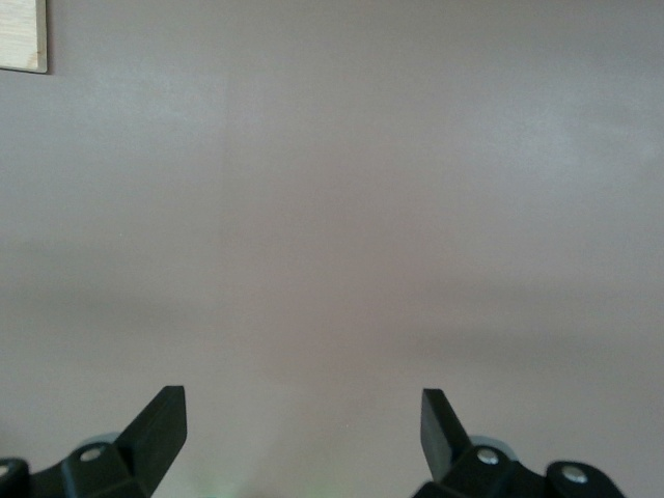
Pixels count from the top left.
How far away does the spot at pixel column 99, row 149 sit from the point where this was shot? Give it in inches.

21.4 in.

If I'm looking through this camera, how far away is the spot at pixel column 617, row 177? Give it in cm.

53.9 cm.

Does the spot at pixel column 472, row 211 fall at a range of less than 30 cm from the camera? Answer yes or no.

No.

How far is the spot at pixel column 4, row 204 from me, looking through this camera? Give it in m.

0.559 m.

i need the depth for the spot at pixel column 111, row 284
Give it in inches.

22.8 in.

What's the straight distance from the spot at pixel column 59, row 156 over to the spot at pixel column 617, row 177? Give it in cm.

76.2 cm.

